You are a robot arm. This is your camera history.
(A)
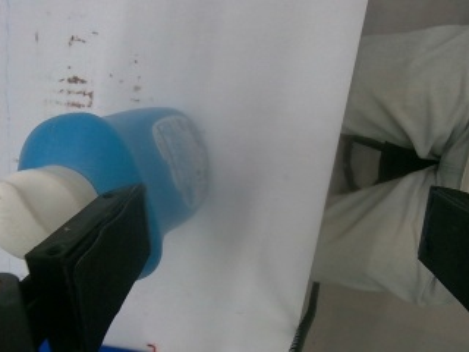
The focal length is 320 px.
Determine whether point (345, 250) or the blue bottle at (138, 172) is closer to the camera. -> blue bottle at (138, 172)
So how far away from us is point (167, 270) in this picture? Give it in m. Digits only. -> 0.319
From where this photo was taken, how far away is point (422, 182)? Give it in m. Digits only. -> 0.425
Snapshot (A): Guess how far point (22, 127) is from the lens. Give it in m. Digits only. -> 0.301
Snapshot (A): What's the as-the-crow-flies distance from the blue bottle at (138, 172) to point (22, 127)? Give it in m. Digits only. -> 0.227
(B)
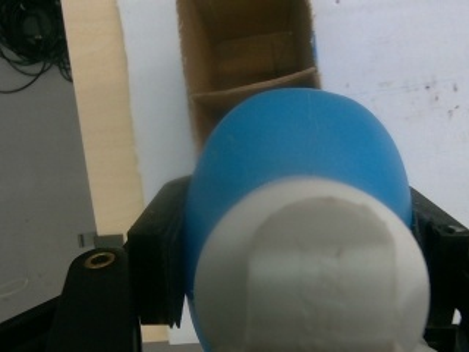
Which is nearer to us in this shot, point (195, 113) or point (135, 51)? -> point (195, 113)
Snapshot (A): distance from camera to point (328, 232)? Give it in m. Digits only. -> 0.448
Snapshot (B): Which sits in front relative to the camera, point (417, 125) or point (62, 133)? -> point (417, 125)
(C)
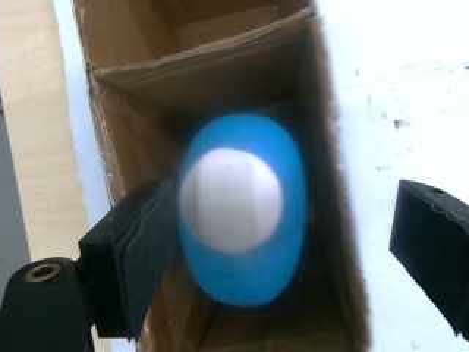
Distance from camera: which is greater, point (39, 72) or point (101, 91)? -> point (39, 72)
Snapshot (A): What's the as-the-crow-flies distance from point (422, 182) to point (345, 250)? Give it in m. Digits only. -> 0.143
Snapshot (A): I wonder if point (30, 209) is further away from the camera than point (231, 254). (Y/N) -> N
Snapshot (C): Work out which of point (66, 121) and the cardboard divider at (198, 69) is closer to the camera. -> cardboard divider at (198, 69)
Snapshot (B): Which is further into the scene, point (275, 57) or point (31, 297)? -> point (31, 297)
